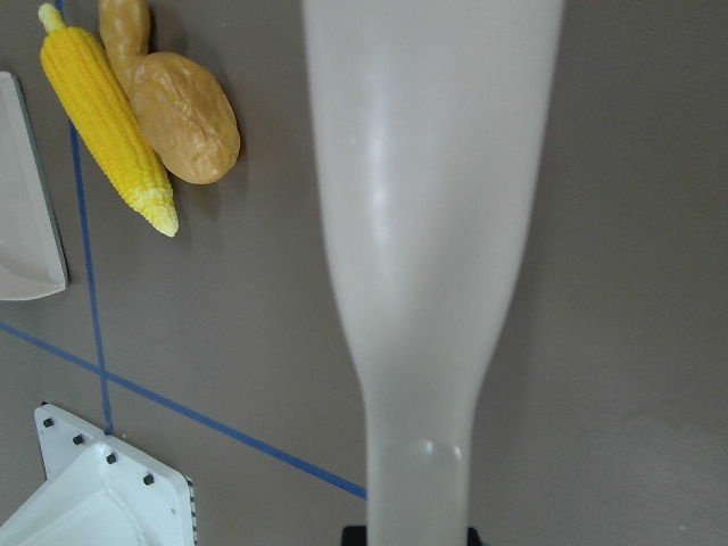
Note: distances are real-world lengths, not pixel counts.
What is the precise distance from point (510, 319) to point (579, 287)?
0.05 meters

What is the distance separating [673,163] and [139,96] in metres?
0.33

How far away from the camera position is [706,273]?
0.26 metres

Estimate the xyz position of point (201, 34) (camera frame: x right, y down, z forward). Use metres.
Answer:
(-0.120, -0.173, 0.384)

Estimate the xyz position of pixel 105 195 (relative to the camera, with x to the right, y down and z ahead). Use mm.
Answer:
(-244, -71, 493)

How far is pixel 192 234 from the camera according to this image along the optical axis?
445 mm

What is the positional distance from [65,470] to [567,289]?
555 millimetres

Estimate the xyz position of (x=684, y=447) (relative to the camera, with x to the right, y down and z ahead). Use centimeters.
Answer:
(17.7, 9.8, 29.1)

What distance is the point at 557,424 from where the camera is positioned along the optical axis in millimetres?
324

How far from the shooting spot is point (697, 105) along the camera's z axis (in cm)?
24.7

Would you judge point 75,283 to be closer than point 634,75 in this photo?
No

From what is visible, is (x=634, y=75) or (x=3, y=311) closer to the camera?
(x=634, y=75)

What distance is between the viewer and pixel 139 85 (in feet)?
1.18

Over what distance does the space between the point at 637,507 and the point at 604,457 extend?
0.04m

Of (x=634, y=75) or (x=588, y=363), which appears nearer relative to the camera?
(x=634, y=75)

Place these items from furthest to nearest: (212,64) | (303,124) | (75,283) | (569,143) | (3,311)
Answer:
(3,311), (75,283), (212,64), (303,124), (569,143)

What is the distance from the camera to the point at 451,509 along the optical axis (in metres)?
0.23

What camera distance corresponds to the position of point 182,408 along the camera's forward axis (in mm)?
519

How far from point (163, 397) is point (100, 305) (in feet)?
0.38

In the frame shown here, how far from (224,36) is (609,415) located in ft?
1.17

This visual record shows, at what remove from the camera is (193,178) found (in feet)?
1.22

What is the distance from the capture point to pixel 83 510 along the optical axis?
57.9cm

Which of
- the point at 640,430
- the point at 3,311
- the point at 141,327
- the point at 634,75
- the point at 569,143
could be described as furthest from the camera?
the point at 3,311
